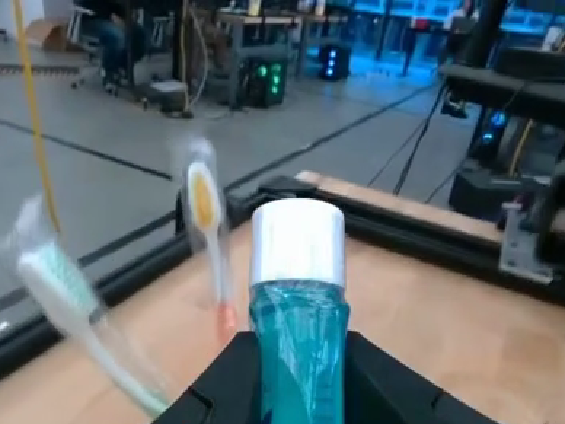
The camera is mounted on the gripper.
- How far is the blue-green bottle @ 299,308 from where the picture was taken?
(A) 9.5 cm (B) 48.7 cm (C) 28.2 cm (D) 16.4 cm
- A
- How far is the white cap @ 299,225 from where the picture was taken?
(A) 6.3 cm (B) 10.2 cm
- B
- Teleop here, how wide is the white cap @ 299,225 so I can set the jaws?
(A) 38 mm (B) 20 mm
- B
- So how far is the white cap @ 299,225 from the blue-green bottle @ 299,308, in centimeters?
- 1.9 cm
